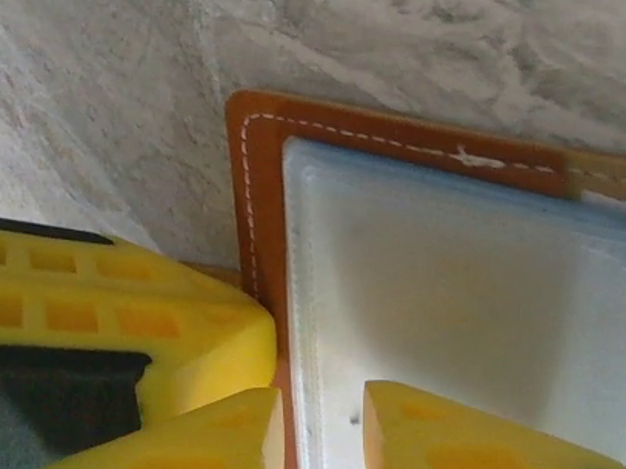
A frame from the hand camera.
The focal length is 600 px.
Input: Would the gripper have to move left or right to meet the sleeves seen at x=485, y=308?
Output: Right
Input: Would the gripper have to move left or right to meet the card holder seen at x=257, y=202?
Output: Left
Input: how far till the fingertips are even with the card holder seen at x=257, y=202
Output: 1.1 inches
